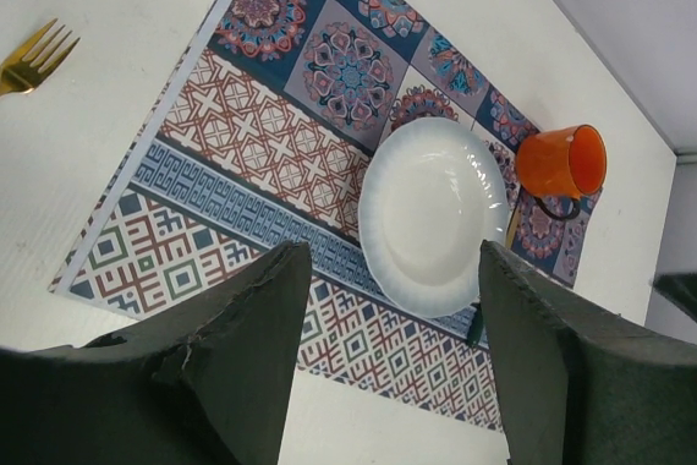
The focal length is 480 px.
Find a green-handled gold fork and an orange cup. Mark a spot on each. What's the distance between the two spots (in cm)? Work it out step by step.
Green-handled gold fork: at (28, 66), depth ≈ 32.8 cm
Orange cup: at (560, 163), depth ≈ 57.7 cm
Gap in the image plane ≈ 45.8 cm
Depth gap = 57.7 - 32.8 = 24.9 cm
Total distance = sqrt(gap in the image plane^2 + depth gap^2) = sqrt(45.8^2 + 24.9^2) = 52.1 cm
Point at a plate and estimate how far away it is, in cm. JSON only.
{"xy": [433, 191], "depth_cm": 53.6}
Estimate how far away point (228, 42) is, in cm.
41.4
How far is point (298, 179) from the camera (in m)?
0.451
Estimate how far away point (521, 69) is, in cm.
65.6
